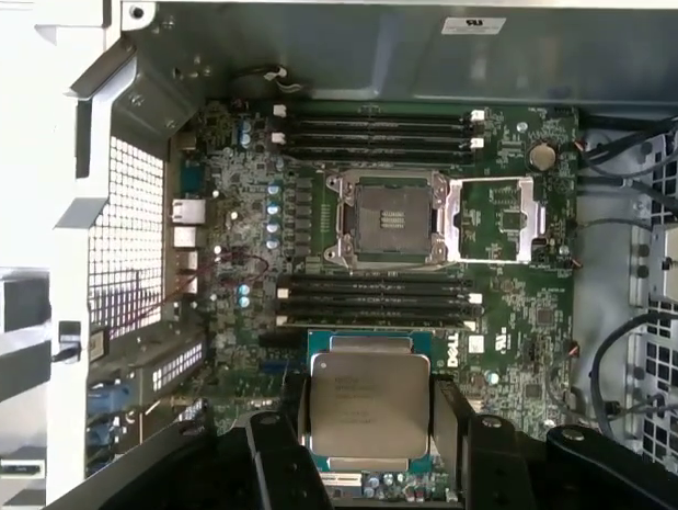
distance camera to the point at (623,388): 35.7 cm.
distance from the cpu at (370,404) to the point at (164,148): 23.7 cm.
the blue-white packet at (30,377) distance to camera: Not in frame.
